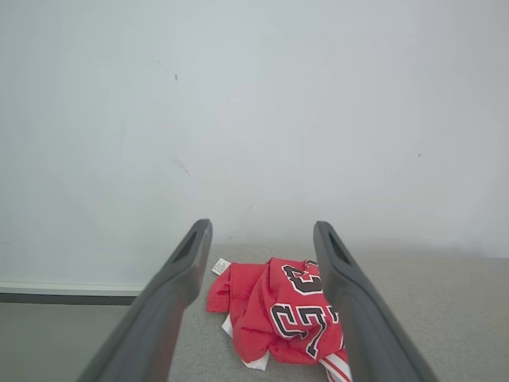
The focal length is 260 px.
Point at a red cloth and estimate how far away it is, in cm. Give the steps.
Pixel: (269, 293)
Edges: (272, 258), (277, 360)
Span in pixels = sqrt((277 - 272)^2 + (360 - 258)^2) = 102 px
True span ≈ 12.6 cm
Depth = focal length * true span / span in pixels = 260 * 12.6 / 102 = 32.1 cm
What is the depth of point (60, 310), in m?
0.651
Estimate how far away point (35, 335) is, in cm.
58.6
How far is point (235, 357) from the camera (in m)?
0.315
